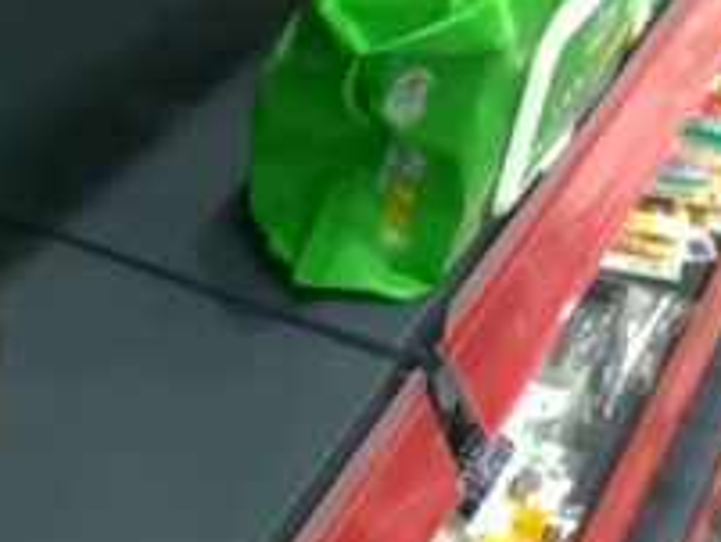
Work out how far the surface at <342, 30> is from the camera's viewpoint. Measure in centimeters. Reply in plain English. 33.0 centimetres.
What's the z-distance of the surface at <260, 141> from the camera (centimeters)? Reply in plain English. It's about 37.3 centimetres away.
Seen from the camera, which is farther off, the surface at <73, 30> or the surface at <403, 317>? Reply in plain English. The surface at <73, 30> is more distant.
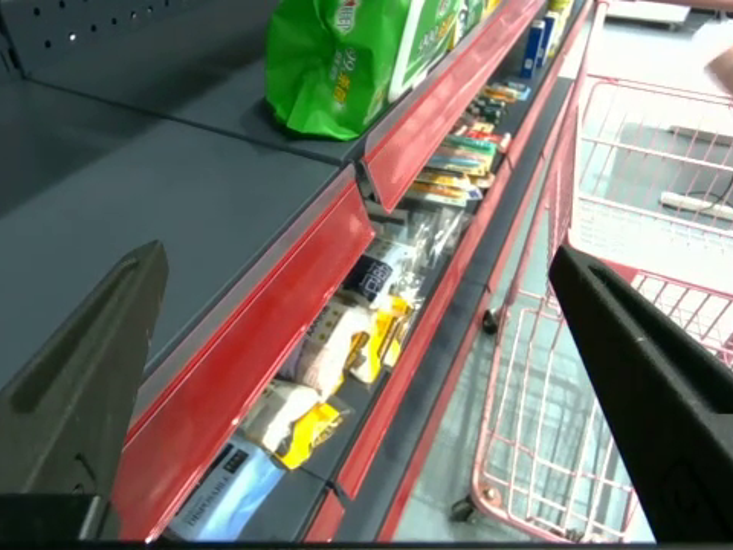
Work out how far the surface at <397, 184> is from the camera's viewpoint. Measure in centimeters. Reply in plain English. 34.1 centimetres.
What's the z-distance of the surface at <245, 521> from the camera (centimeters)? Reply in plain English. It's about 53.9 centimetres away.
Seen from the camera, which is farther off, the surface at <498, 486> or the surface at <315, 483>? Reply in plain English. The surface at <498, 486> is more distant.
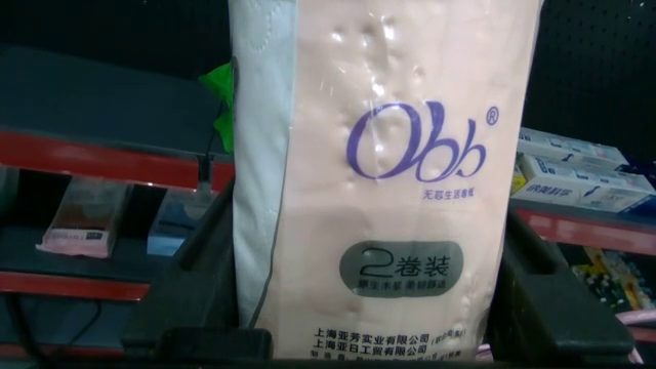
Work out how far the surface at <562, 77> is from the camera's viewpoint. Measure in centimeters. Reply in plain English. 62.4 centimetres.
What's the z-distance of the surface at <116, 218> from the camera (centimeters)? Reply in plain English. It's about 70.7 centimetres away.
Seen from the camera, which is farther off, the surface at <576, 213> or the surface at <79, 109>? Reply in plain English. The surface at <576, 213> is more distant.
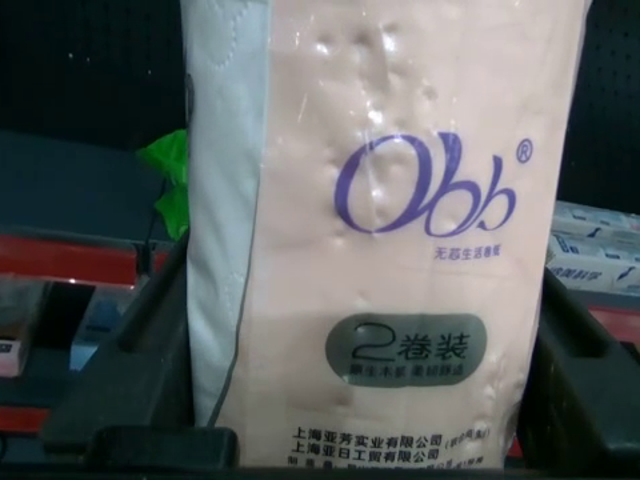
Work out how far the surface at <639, 330> is from the camera's viewpoint. Measure in centimeters. Reply in plain English. 50.5 centimetres.
What's the z-distance of the surface at <111, 179> from the camera (centimeters)? Reply in plain English. It's about 44.8 centimetres away.
Seen from the camera, which is farther off, the surface at <20, 358> or the surface at <172, 147>? Reply in plain English. The surface at <20, 358> is more distant.
